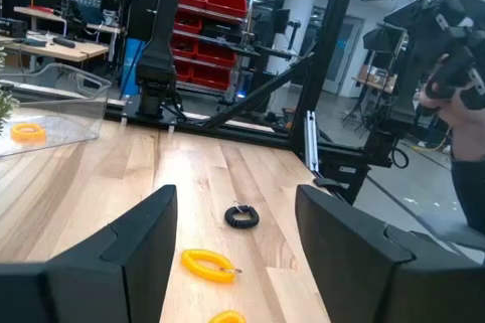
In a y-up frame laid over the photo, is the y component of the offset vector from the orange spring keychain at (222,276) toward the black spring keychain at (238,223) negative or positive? positive
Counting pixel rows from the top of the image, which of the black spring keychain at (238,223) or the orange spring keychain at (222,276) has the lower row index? the black spring keychain
